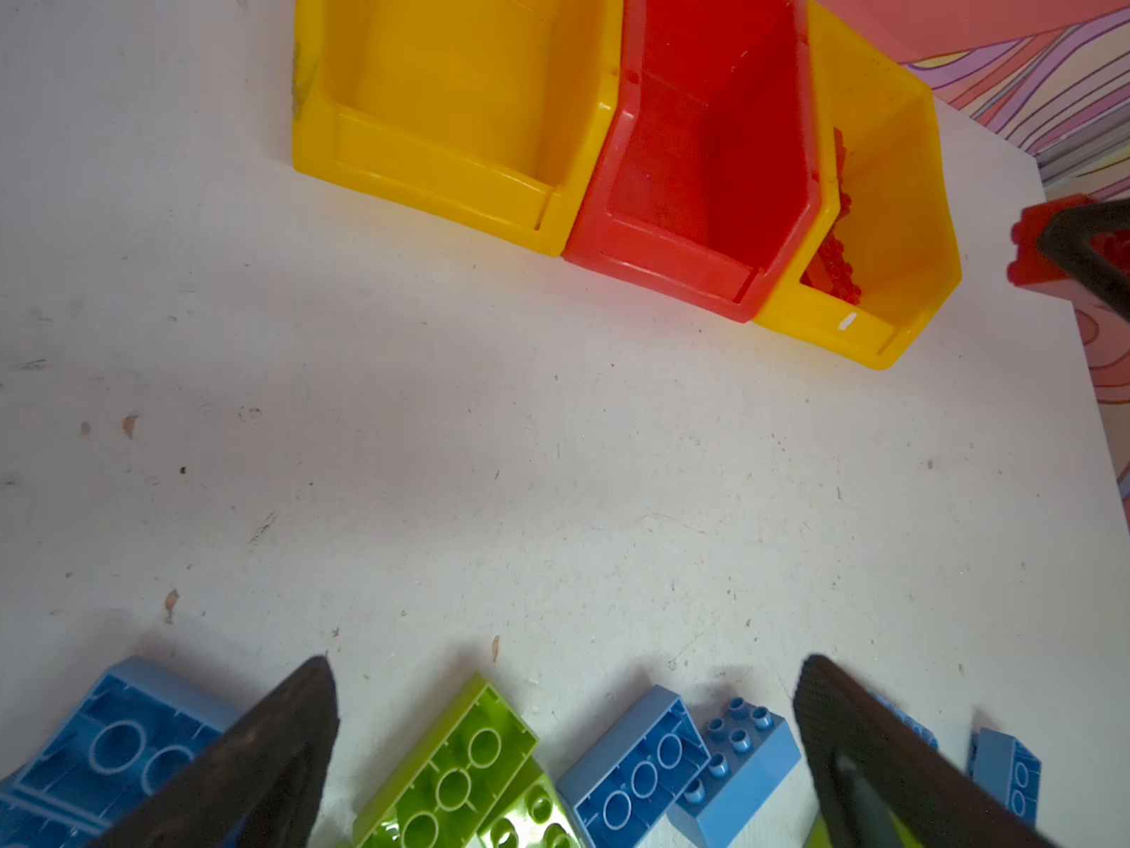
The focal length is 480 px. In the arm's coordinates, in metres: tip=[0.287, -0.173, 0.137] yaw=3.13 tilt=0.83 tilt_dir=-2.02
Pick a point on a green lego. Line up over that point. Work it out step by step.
Green lego: at (432, 805)
Spot straight below the gripper: (437, 620)
Error right in the picture ~ -0.001 m
Error up in the picture ~ -0.057 m
Picture right, in the arm's axes = (cos(yaw), sin(yaw)) = (cos(3.13), sin(3.13)) = (-1.000, 0.012)
Picture up, in the arm's axes = (-sin(yaw), cos(yaw)) = (-0.012, -1.000)
Move = error right * picture right + error up * picture up = -0.001 * (-1.000, 0.012) + (-0.057) * (-0.012, -1.000) = (0.002, 0.057) m
New position = tip + move = (0.287, -0.173) + (0.002, 0.057) = (0.289, -0.116) m
Length of the move = sqrt(0.002**2 + 0.057**2) = 0.057 m
Lined up to begin with (within 0.02 m)? 0.057 >= 0.02, so no
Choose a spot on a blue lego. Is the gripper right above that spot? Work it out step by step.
Blue lego: at (644, 761)
Spot straight below the gripper: (437, 620)
Error right in the picture ~ 0.089 m
Error up in the picture ~ -0.056 m
Picture right, in the arm's axes = (cos(yaw), sin(yaw)) = (cos(3.13), sin(3.13)) = (-1.000, 0.012)
Picture up, in the arm's axes = (-sin(yaw), cos(yaw)) = (-0.012, -1.000)
Move = error right * picture right + error up * picture up = 0.089 * (-1.000, 0.012) + (-0.056) * (-0.012, -1.000) = (-0.088, 0.057) m
New position = tip + move = (0.287, -0.173) + (-0.088, 0.057) = (0.199, -0.116) m
Length of the move = sqrt((-0.088)**2 + 0.057**2) = 0.105 m
Lined up (within 0.02 m)? 0.105 >= 0.02, so no
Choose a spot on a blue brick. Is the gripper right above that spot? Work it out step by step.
Blue brick: at (1002, 764)
Spot straight below the gripper: (437, 620)
Error right in the picture ~ 0.360 m
Error up in the picture ~ -0.098 m
Picture right, in the arm's axes = (cos(yaw), sin(yaw)) = (cos(3.13), sin(3.13)) = (-1.000, 0.012)
Picture up, in the arm's axes = (-sin(yaw), cos(yaw)) = (-0.012, -1.000)
Move = error right * picture right + error up * picture up = 0.360 * (-1.000, 0.012) + (-0.098) * (-0.012, -1.000) = (-0.359, 0.102) m
New position = tip + move = (0.287, -0.173) + (-0.359, 0.102) = (-0.072, -0.071) m
Length of the move = sqrt((-0.359)**2 + 0.102**2) = 0.373 m
Lined up (within 0.02 m)? 0.373 >= 0.02, so no
